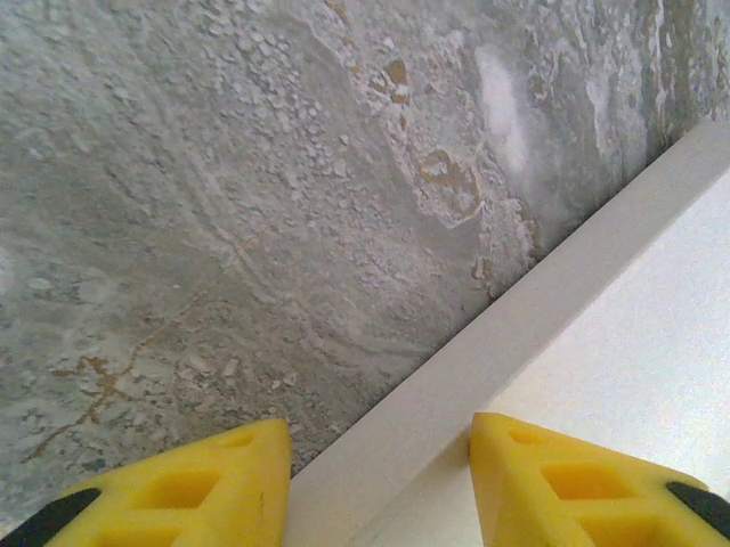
(1) If you stretched a string from point (440, 241) straight to point (530, 147), how long would it be?
Solution: 39 millimeters
(2) Determine whether point (387, 141) is positioned at a distance of less than 53 millimeters from the camera.
Solution: no
(3) Q: distance between point (591, 67) and point (524, 130)?
Solution: 32 millimeters
(4) Please report the distance between the lens and point (440, 241).
Solution: 113 millimeters
(5) Point (530, 147) is how far from the camera?
Solution: 123 millimeters
(6) point (524, 130) or point (446, 417) nearer to camera
Solution: point (446, 417)
(7) Given 300 millimeters, is point (540, 49) nearer the camera than that?
Solution: yes
